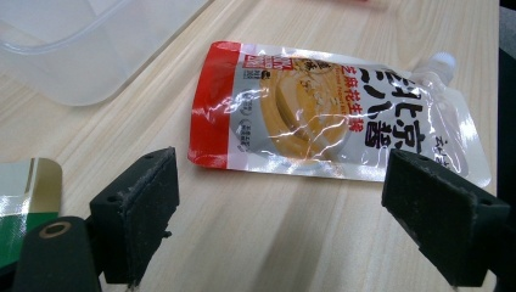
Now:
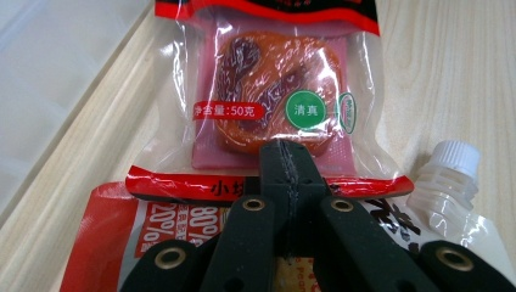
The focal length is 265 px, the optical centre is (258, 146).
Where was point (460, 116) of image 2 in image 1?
[449, 52]
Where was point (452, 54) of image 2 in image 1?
[447, 20]
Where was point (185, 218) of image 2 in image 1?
[270, 59]
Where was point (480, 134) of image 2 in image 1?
[462, 64]
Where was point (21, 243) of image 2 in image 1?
[167, 66]
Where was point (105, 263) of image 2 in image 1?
[227, 66]
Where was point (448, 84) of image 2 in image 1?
[443, 35]
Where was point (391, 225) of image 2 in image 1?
[396, 79]
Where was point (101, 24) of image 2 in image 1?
out of view
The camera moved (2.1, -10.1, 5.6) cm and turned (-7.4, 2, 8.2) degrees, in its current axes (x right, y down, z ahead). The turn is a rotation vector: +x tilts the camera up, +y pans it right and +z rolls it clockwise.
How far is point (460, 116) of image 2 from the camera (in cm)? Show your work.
Same point in image 1: (449, 52)
Lens distortion: small
With the camera's turn undone = (449, 52) rotated by (7.4, -2, -8.2) degrees = (428, -13)
Shift in y = -13 − 116 = -129 px
Pixels from centre = -13 − 146 = -159 px
Depth = (focal length × move down − pixels from centre × move ahead) / shift = (265 × (-10.1) − (-159) × 5.6) / (-129) = (-2676.5 − (-890.4)) / (-129) = -1786.1 / (-129) = 13.8 cm
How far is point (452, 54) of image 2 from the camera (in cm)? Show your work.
Same point in image 1: (447, 20)
Lens distortion: small
With the camera's turn undone = (447, 20) rotated by (7.4, -2, -8.2) degrees = (425, -49)
Shift in y = -49 − 54 = -103 px
Pixels from centre = -49 − 146 = -195 px
Depth = (focal length × move down − pixels from centre × move ahead) / shift = (265 × (-10.1) − (-195) × 5.6) / (-103) = (-2676.5 − (-1092)) / (-103) = -1584.5 / (-103) = 15.4 cm
